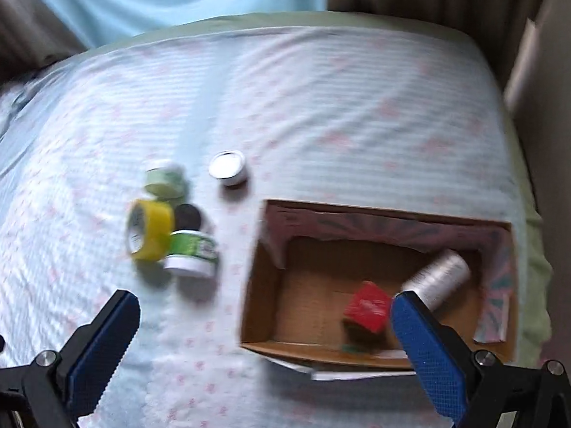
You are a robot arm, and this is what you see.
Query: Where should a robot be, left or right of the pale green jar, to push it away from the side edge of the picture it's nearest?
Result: Left
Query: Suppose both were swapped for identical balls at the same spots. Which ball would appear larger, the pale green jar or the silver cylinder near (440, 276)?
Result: The silver cylinder
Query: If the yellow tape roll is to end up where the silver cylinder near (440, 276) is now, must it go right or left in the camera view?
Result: Right
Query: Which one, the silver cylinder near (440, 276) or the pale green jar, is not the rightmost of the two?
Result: The pale green jar
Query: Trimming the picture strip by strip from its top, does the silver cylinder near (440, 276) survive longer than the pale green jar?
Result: Yes
